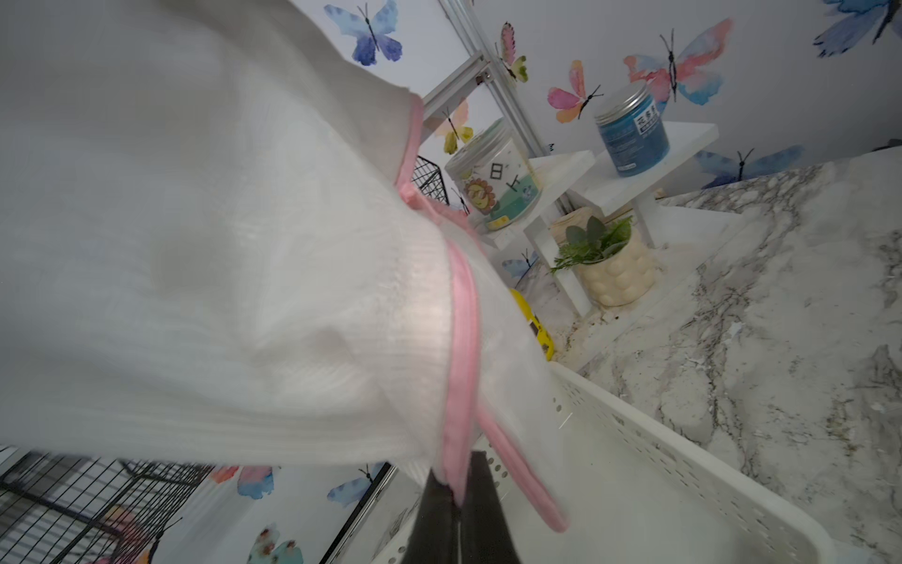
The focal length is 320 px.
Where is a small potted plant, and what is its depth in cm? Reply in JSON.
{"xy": [606, 253], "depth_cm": 42.9}
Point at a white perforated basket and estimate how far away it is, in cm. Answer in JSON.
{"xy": [662, 504], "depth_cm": 29.0}
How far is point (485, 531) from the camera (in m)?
0.064
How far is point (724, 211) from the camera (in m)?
0.498
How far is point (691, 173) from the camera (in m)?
0.605
